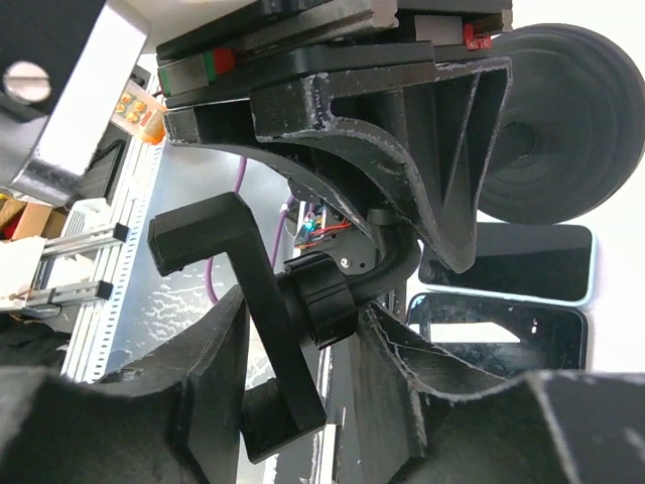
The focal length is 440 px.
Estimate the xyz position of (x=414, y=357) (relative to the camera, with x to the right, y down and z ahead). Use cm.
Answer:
(1.8, 2.2, 8.5)

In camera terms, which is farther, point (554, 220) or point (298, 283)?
point (554, 220)

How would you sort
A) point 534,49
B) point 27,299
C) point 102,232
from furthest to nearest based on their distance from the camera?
point 27,299, point 102,232, point 534,49

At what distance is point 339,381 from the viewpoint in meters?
0.453

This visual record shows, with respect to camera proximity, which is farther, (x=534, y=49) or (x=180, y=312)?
(x=180, y=312)

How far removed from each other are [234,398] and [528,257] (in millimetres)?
356

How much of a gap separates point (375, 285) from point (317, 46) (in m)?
0.071

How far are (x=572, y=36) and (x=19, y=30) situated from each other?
0.236m

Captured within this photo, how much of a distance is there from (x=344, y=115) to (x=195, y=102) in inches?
1.57

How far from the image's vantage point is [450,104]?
5.69 inches

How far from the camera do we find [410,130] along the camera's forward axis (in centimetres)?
13.4

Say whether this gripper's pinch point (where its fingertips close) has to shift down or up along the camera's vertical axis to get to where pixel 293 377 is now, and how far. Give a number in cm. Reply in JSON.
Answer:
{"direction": "down", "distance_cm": 2.0}

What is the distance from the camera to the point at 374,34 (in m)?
0.106

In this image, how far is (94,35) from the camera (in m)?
0.068

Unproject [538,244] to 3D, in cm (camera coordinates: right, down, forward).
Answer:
(19.2, 0.2, 39.5)

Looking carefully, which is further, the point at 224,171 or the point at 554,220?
the point at 224,171

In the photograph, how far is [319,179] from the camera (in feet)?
0.500

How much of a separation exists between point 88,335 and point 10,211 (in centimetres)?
241.6

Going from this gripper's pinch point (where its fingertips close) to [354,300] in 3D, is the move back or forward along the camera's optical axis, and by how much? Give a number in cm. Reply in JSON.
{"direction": "back", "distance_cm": 2.5}

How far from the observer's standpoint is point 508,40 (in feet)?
0.755

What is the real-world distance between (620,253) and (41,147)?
41.9 cm

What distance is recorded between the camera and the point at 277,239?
56.8cm

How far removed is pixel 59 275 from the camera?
837 mm

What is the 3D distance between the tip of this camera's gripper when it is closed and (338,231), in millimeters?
364

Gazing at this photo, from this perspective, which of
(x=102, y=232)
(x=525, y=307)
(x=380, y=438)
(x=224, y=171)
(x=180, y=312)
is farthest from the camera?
(x=102, y=232)

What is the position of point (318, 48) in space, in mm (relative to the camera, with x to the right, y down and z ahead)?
(-1, -39, 87)

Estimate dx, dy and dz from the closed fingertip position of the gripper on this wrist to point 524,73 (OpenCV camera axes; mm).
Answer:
(113, -106, 82)
